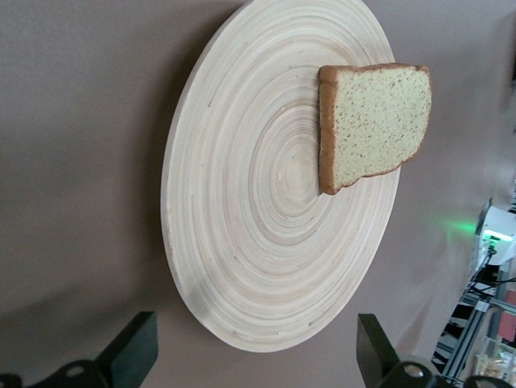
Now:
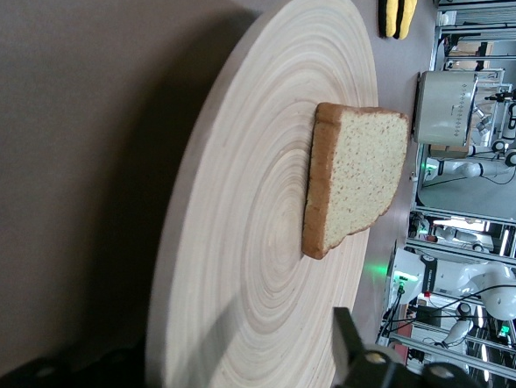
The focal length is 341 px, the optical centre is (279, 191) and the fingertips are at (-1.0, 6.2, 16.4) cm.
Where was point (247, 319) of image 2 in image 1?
[259, 229]
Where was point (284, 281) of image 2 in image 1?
[300, 209]
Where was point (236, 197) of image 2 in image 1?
[236, 141]
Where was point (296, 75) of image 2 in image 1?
[286, 49]
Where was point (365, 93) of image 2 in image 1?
[377, 51]
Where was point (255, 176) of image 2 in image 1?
[255, 127]
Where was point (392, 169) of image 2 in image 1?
[412, 119]
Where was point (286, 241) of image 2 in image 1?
[299, 179]
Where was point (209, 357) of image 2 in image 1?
[219, 242]
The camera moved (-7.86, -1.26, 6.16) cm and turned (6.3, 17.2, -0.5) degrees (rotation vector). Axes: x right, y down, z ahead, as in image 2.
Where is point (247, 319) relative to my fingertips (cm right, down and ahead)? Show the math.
Same point in image 1: (259, 229)
Lens distortion: small
Without the rotation = (259, 229) rotated by (-6.3, -17.2, 0.5) degrees = (149, 271)
Shift in x = 149 - 247 = -98 px
Pixels from centre = 149 - 279 = -130 px
Depth = (focal length * move right - pixels from centre * move ahead) / shift = (341 * (-7.86) - (-130) * 6.16) / (-98) = (-2680.26 - (-800.8)) / (-98) = -1879.46 / (-98) = 19.2 cm
Right of the camera = (x - centre x) * depth / focal length = (247 - 279) * 19.2 / 341 = -1.8 cm
Down from the camera = (y - centre y) * depth / focal length = (319 - 191) * 19.2 / 341 = 7.2 cm
From the fingertips = (right, down, depth) - fingertips = (-1.8, 7.2, 19.2) - (-1.0, 6.2, 16.4) = (-0.8, 1.0, 2.8) cm
Between the fingers? no
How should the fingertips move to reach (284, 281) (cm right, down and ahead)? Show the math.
Same point in image 1: (300, 209)
Lens distortion: small
Without the rotation = (300, 209) rotated by (-6.3, -17.2, 0.5) degrees = (195, 248)
Shift in x = 195 - 284 = -89 px
Pixels from centre = 195 - 279 = -84 px
Depth = (focal length * move right - pixels from centre * move ahead) / shift = (341 * (-7.86) - (-84) * 6.16) / (-89) = (-2680.26 - (-517.44)) / (-89) = -2162.82 / (-89) = 24.3 cm
Right of the camera = (x - centre x) * depth / focal length = (284 - 279) * 24.3 / 341 = 0.4 cm
Down from the camera = (y - centre y) * depth / focal length = (281 - 191) * 24.3 / 341 = 6.4 cm
From the fingertips = (right, down, depth) - fingertips = (0.4, 6.4, 24.3) - (-1.0, 6.2, 16.4) = (1.4, 0.2, 7.9) cm
Between the fingers? no
